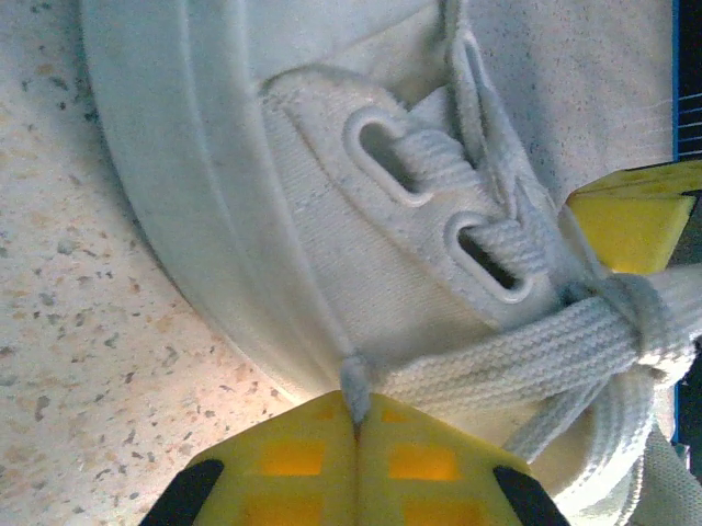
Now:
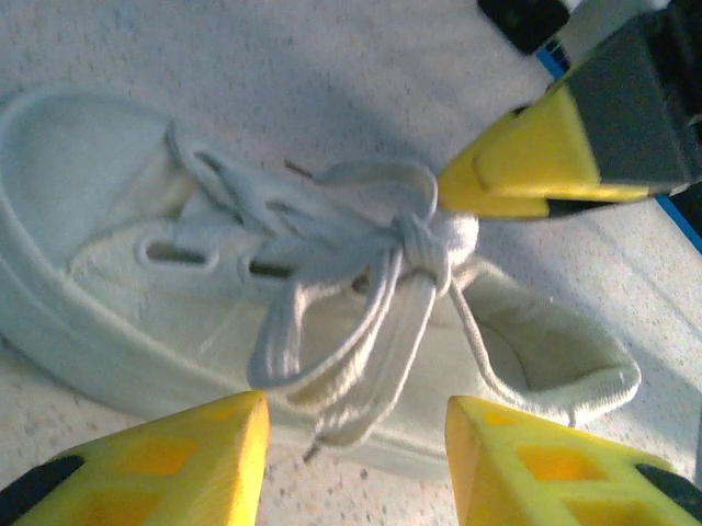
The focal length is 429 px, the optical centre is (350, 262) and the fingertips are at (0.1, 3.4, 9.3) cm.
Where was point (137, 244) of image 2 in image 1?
[356, 115]
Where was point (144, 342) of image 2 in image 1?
[292, 245]
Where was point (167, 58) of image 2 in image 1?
out of view
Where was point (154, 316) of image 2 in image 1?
[320, 218]
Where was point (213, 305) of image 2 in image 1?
[392, 249]
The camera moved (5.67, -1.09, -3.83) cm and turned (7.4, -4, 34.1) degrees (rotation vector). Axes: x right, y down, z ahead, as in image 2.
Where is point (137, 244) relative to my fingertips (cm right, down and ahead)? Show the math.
In image 1: (356, 115)
Lens distortion: small
Corrected for the turn = (356, 115) rotated by (-7.4, 4, -34.1) degrees = (319, 184)
Disparity in x = 319 - 137 = 182 px
Pixels from centre = 319 - 350 = -31 px
Depth = (focal length × move right - pixels from centre × move ahead) / disparity = (429 × 5.67 - (-31) × (-3.83)) / 182 = (2432.43 - 118.73) / 182 = 2313.7 / 182 = 12.7 cm
Right of the camera = (x - centre x) × depth / focal length = (137 - 350) × 12.7 / 429 = -6.3 cm
Down from the camera = (y - centre y) × depth / focal length = (244 - 262) × 12.7 / 429 = -0.5 cm
Offset = (right, down, depth) - fingertips = (-6.3, -0.5, 12.7) - (0.1, 3.4, 9.3) = (-6.4, -3.9, 3.4) cm
If I closed now, would that point be between the fingertips? no
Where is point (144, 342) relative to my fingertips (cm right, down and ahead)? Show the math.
In image 1: (292, 245)
Lens distortion: small
Corrected for the turn = (292, 245) rotated by (-7.4, 4, -34.1) degrees = (337, 324)
Disparity in x = 337 - 144 = 193 px
Pixels from centre = 337 - 350 = -13 px
Depth = (focal length × move right - pixels from centre × move ahead) / disparity = (429 × 5.67 - (-13) × (-3.83)) / 193 = (2432.43 - 49.79) / 193 = 2382.64 / 193 = 12.3 cm
Right of the camera = (x - centre x) × depth / focal length = (144 - 350) × 12.3 / 429 = -5.9 cm
Down from the camera = (y - centre y) × depth / focal length = (342 - 262) × 12.3 / 429 = 2.3 cm
Offset = (right, down, depth) - fingertips = (-5.9, 2.3, 12.3) - (0.1, 3.4, 9.3) = (-6.0, -1.1, 3.0) cm
If I closed now, would that point be between the fingertips? no
